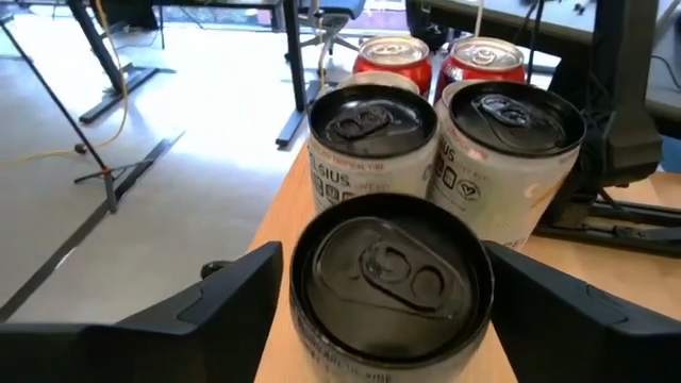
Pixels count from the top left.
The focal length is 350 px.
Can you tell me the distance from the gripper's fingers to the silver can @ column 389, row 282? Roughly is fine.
Approximately 0.02 metres.

